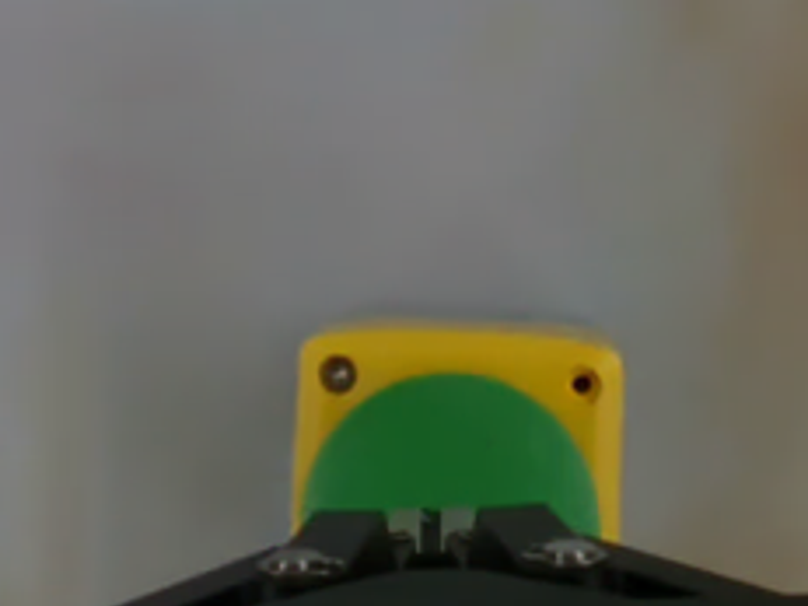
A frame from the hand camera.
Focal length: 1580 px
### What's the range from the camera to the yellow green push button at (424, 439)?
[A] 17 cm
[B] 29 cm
B

